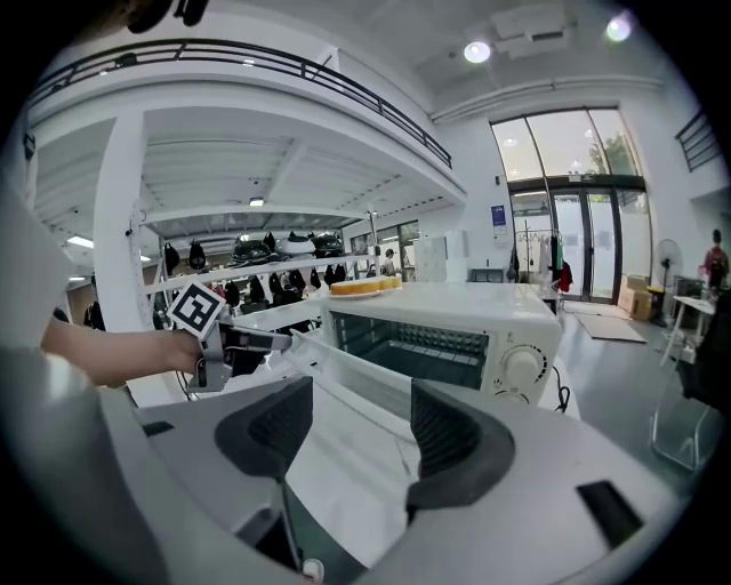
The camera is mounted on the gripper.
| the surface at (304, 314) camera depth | 1.35 meters. |
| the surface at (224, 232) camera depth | 1.28 meters. |
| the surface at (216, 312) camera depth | 0.19 meters. |
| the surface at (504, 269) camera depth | 3.19 meters. |
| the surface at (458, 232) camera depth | 3.61 meters. |
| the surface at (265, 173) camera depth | 1.93 meters. |
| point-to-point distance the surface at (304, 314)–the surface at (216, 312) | 1.20 meters. |
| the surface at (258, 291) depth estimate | 1.54 meters. |
